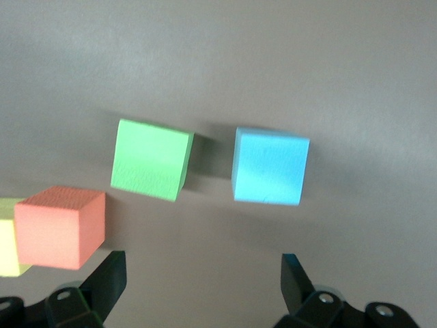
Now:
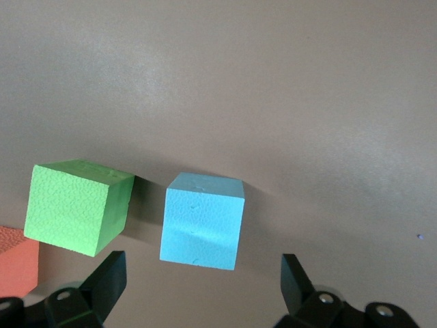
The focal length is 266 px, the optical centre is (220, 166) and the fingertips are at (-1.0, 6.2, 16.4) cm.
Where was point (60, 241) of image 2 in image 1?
[144, 189]
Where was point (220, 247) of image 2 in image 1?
[288, 185]
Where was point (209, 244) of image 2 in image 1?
[278, 182]
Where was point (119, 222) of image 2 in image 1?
[184, 175]
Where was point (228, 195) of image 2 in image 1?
[294, 138]
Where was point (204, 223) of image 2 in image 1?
[274, 164]
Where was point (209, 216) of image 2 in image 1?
[279, 158]
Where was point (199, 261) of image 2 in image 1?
[269, 198]
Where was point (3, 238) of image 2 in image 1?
[77, 197]
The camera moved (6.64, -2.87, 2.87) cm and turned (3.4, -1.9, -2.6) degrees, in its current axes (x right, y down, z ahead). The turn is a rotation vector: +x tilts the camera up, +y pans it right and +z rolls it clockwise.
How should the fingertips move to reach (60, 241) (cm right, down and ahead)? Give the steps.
In image 1: (144, 189)
Lens distortion: small
Without the rotation = (144, 189) rotated by (-3.4, 1.9, 2.6) degrees = (152, 201)
Parallax in x = 152 − 60 = 92 px
Pixels from centre = 152 − 220 = -68 px
Depth = (focal length × move right − pixels from centre × move ahead) ÷ parallax = (266 × 6.64 − (-68) × 2.87) ÷ 92 = (1766.24 − (-195.16)) ÷ 92 = 1961.4 ÷ 92 = 21.3 cm
Right of the camera ≈ -13.0 cm
Down from the camera ≈ 6.1 cm
From the fingertips = (right, down, depth) − fingertips = (-13.0, 6.1, 21.3) − (-1.0, 6.2, 16.4) = (-12.0, -0.1, 4.9) cm
Would closing now pinch that exact spot? no
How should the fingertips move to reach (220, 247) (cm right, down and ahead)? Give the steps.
In image 1: (288, 185)
Lens distortion: small
Without the rotation = (288, 185) rotated by (-3.4, 1.9, 2.6) degrees = (297, 205)
Parallax in x = 297 − 220 = 77 px
Pixels from centre = 297 − 220 = 77 px
Depth = (focal length × move right − pixels from centre × move ahead) ÷ parallax = (266 × 6.64 − 77 × 2.87) ÷ 77 = (1766.24 − 220.99) ÷ 77 = 1545.25 ÷ 77 = 20.1 cm
Right of the camera = (x − centre x) × depth ÷ focal length = (220 − 220) × 20.1 ÷ 266 = 0.0 cm
Down from the camera = (y − centre y) × depth ÷ focal length = (247 − 166) × 20.1 ÷ 266 = 6.1 cm
From the fingertips = (right, down, depth) − fingertips = (0.0, 6.1, 20.1) − (-1.0, 6.2, 16.4) = (1.0, -0.1, 3.7) cm
Would closing now pinch that exact spot? no
